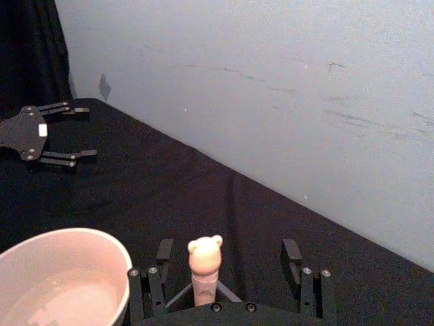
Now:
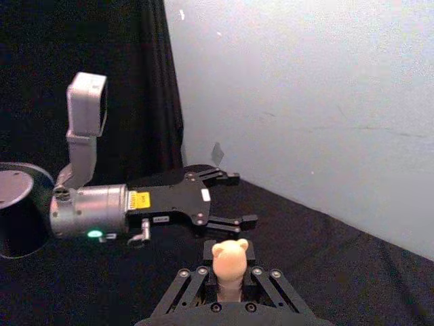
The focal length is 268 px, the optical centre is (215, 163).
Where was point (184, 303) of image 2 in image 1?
on the gripper
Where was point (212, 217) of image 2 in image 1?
[46, 152]
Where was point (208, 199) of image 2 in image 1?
[45, 134]
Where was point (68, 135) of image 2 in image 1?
out of view
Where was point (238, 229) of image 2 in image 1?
[73, 164]
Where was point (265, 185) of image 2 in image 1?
[148, 122]
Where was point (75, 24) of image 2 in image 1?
out of view
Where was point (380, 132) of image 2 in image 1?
[234, 74]
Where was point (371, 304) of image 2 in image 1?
[202, 221]
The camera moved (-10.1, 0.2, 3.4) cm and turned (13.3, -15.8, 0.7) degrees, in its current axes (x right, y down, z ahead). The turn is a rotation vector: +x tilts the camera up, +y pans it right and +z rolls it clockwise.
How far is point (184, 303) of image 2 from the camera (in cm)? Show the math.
In image 1: it moves with the camera, so can't triangulate
Depth ≈ 11.2 cm
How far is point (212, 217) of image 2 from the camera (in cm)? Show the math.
In image 1: (46, 152)
Lens distortion: small
Without the rotation = (46, 152) rotated by (-13.3, 15.8, -0.7) degrees = (134, 214)
Shift in x = 134 − 212 = -78 px
Pixels from centre = 134 − 215 = -81 px
Depth = (focal length × move right − pixels from centre × move ahead) ÷ shift = (268 × (-10.1) − (-81) × 3.4) ÷ (-78) = (-2706.8 − (-275.4)) ÷ (-78) = -2431.4 ÷ (-78) = 31.2 cm
